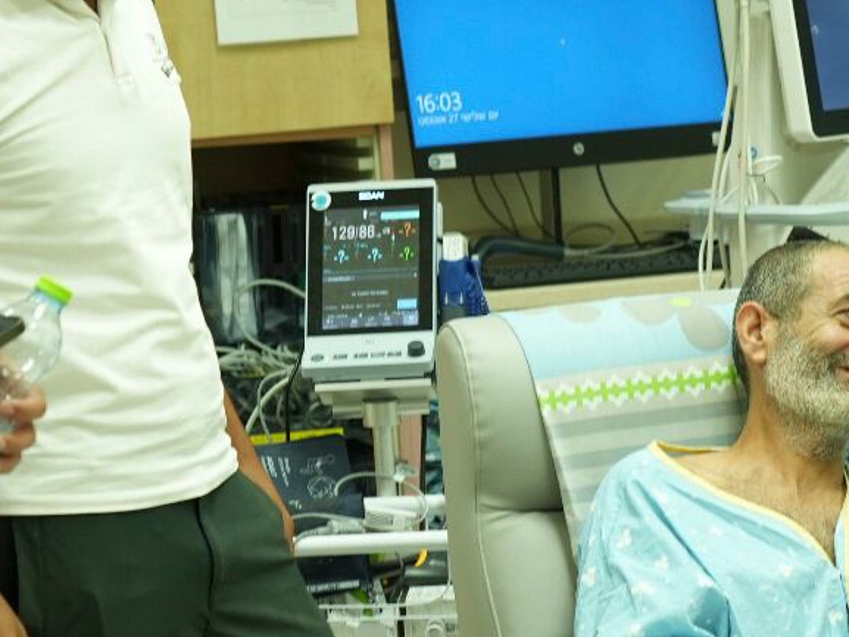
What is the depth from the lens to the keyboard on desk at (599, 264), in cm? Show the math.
Edges: (478, 264), (698, 259)
Actual span across the view ~ 36.9 cm
Span in pixels = sqrt((698 - 478)**2 + (264 - 259)**2) = 220 px
Focal length ~ 2400 px
Distance = focal length * actual span / span in pixels = 2400 * 36.9 / 220 = 402.5 cm
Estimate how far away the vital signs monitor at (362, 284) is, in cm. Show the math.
Edges: (373, 181), (368, 382)
Actual span across the view ~ 25.7 cm
Span in pixels = sqrt((373 - 368)**2 + (382 - 181)**2) = 201 px
Distance = focal length * actual span / span in pixels = 2400 * 25.7 / 201 = 306.9 cm
